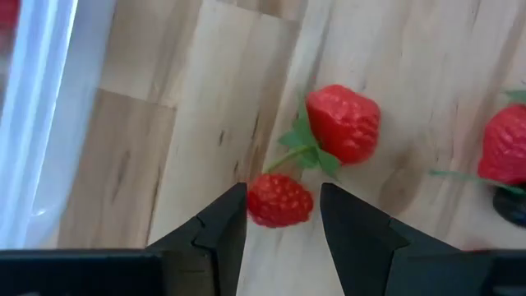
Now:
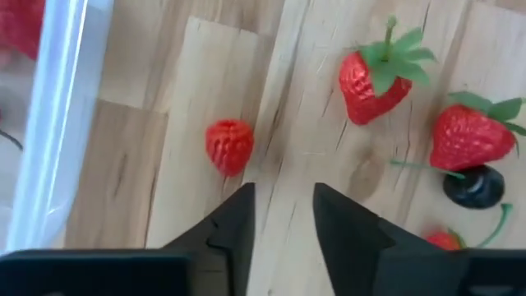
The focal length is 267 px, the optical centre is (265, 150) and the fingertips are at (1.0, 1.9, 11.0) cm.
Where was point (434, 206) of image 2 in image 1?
[481, 225]
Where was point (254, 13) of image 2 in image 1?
out of view
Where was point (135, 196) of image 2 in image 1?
[136, 198]
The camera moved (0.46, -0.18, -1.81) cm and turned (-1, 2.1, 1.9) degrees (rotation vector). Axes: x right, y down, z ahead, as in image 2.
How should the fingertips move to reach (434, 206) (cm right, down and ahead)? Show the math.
Match in image 1: (481, 225)
Lens distortion: small
With the camera's turn undone = (481, 225) rotated by (1, -2.1, -1.9) degrees = (467, 211)
Parallax in x = 467 - 434 = 33 px
Pixels from centre = 467 - 265 = 202 px
Depth = (focal length · move right - pixels from centre · move ahead) / parallax = (267 · 0.46 - 202 · (-1.81)) / 33 = (122.82 - (-365.62)) / 33 = 488.44 / 33 = 14.8 cm
Right of the camera ≈ 9.5 cm
Down from the camera ≈ 3.2 cm
Offset = (right, down, depth) - fingertips = (9.5, 3.2, 14.8) - (1.0, 1.9, 11.0) = (8.5, 1.3, 3.8) cm
If I closed now, would that point be between the fingertips? no
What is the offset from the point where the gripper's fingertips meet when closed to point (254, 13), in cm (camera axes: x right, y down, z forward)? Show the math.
Match in image 1: out of view, so can't triangulate
Depth ≈ 13.0 cm
Right of the camera = (x - centre x) · depth / focal length = (254 - 265) · 13.0 / 267 = -0.5 cm
Down from the camera = (y - centre y) · depth / focal length = (13 - 150) · 13.0 / 267 = -6.7 cm
Offset = (right, down, depth) - fingertips = (-0.5, -6.7, 13.0) - (1.0, 1.9, 11.0) = (-1.5, -8.6, 2.0) cm
If I closed now, would that point be between the fingertips? no
